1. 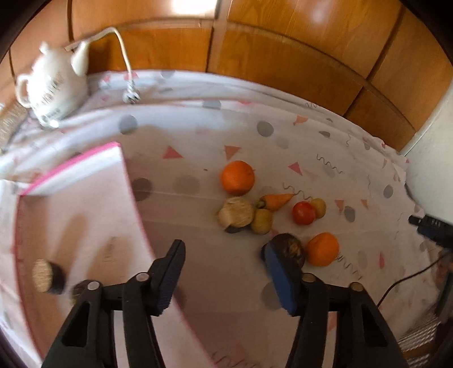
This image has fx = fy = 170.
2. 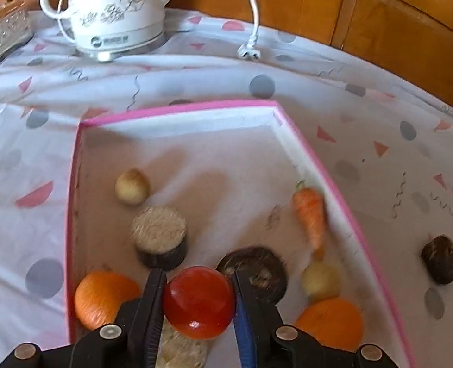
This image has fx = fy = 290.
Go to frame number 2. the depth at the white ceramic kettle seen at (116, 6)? 0.311 m.
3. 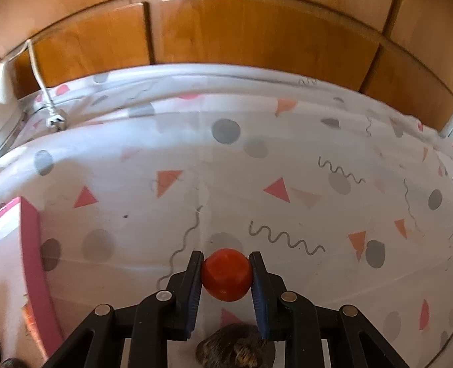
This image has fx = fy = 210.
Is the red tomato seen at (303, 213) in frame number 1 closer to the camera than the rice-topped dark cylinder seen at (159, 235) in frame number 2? Nope.
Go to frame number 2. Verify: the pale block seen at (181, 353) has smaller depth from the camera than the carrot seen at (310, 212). Yep.
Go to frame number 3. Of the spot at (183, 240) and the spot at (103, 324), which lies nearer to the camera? The spot at (103, 324).
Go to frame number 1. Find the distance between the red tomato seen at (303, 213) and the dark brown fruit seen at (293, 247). 0.053 m.
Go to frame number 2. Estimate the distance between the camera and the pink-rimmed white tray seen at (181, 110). 0.252 m.
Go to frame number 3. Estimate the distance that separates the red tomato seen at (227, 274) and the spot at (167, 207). 0.092 m.
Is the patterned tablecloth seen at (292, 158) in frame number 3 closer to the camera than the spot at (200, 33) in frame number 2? Yep.
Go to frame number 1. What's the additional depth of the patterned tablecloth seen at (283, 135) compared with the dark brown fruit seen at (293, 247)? 0.123 m.
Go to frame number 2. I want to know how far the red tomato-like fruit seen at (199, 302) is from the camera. 0.097 m.
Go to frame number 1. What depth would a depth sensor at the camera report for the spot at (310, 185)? 0.242 m.
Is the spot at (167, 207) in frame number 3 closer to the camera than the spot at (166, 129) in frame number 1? Yep.
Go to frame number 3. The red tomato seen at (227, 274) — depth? 0.093 m.
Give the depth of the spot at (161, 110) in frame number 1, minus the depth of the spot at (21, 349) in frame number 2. 0.170 m.
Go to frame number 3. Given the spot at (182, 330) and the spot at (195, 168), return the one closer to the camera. The spot at (182, 330).
